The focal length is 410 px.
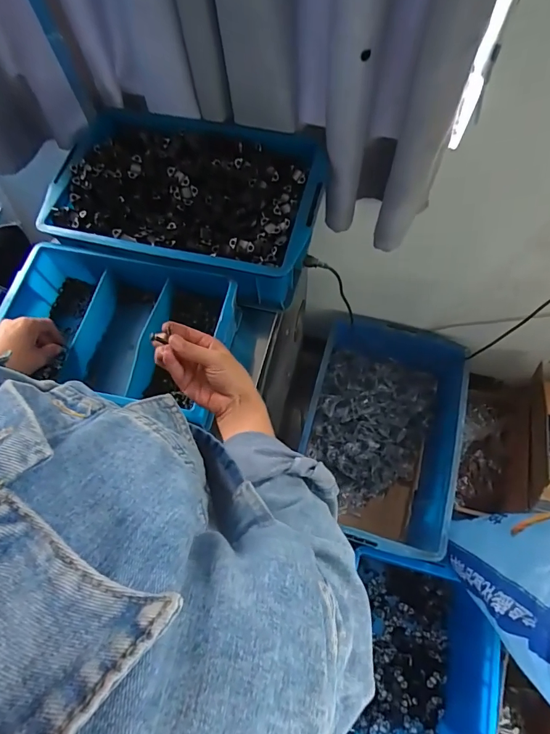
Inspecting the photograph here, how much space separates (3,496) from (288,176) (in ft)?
2.266

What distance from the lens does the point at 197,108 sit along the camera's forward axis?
27.83 inches

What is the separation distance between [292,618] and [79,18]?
0.829 m

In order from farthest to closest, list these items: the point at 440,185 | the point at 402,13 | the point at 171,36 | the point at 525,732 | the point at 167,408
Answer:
the point at 525,732
the point at 440,185
the point at 171,36
the point at 402,13
the point at 167,408

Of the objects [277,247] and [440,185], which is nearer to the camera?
[277,247]

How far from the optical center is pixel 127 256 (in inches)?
24.87

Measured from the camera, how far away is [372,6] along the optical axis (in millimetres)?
442

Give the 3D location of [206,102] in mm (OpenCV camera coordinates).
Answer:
(-115, -443, 688)

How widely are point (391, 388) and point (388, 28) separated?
1.125 metres

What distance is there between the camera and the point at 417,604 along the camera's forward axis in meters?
1.335

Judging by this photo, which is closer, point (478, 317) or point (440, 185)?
point (440, 185)

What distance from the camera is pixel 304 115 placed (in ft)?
2.277

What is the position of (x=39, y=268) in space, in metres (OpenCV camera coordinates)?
(-0.379, -0.158, 0.659)

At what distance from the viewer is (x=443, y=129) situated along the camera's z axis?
2.161 ft

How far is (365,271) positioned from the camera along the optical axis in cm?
110.1

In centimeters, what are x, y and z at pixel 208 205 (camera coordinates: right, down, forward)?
(-11.6, -27.9, 71.1)

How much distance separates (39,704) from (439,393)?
56.82 inches

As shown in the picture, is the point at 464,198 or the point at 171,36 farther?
the point at 464,198

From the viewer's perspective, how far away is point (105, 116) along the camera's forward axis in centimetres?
71.8

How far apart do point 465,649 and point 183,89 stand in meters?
1.615

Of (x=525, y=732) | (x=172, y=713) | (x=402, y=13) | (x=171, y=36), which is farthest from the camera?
(x=525, y=732)

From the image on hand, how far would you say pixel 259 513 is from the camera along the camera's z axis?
0.303 m

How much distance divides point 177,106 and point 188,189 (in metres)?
0.154
